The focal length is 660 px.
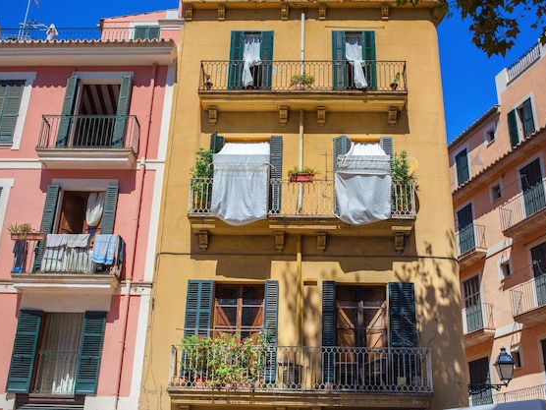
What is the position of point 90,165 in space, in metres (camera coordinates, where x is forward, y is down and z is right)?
(16.63, -0.98, -4.54)

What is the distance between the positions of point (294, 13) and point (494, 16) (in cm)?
874

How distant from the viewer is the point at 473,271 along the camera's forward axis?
26774 millimetres

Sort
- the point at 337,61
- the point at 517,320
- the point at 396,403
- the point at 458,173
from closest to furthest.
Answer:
the point at 396,403
the point at 337,61
the point at 517,320
the point at 458,173

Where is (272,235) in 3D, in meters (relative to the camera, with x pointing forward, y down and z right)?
(15.71, 0.72, -0.01)

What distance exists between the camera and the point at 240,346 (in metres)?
14.1

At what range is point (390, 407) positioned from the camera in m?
13.5

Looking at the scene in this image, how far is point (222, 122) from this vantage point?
17.2 m

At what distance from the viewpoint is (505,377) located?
13816mm

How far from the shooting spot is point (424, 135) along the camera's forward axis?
16.7 meters

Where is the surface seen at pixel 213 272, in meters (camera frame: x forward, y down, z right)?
(15.51, 1.58, -1.39)

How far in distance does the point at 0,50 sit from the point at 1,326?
7.52m

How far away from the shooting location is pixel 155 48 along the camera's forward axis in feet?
58.2

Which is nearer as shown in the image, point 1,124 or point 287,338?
point 287,338

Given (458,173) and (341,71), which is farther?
(458,173)

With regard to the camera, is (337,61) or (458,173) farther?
(458,173)

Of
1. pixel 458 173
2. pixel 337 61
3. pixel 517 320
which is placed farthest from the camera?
pixel 458 173

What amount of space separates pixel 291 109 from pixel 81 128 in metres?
5.57

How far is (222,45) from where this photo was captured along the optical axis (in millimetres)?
18236

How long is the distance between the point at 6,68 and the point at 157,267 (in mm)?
7496

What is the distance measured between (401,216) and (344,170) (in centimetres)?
173

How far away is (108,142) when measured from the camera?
680 inches

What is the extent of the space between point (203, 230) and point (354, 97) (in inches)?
197
